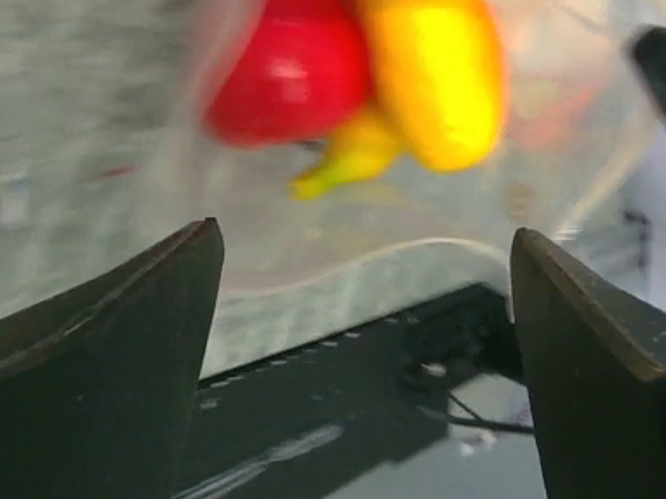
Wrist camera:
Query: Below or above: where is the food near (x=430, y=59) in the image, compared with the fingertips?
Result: above
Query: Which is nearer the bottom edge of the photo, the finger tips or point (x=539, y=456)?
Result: point (x=539, y=456)
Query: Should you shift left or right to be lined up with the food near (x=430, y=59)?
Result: right
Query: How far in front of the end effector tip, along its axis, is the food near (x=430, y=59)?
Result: 11.4 centimeters
